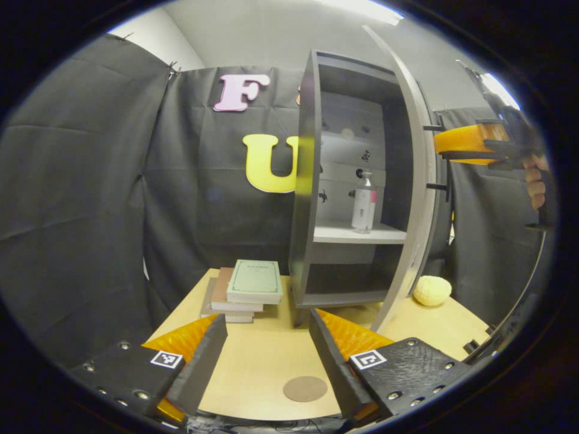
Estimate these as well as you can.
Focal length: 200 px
[INFO] lens-to-point (376,205) distance: 787 mm
[INFO] more distant: the worktop at (257,355) or point (175,155): Point (175,155)
[INFO] dist point (120,243) to the bottle at (363,202): 989 mm
[INFO] the cabinet at (347,180) vs the bottle at (363,202) farther: The cabinet
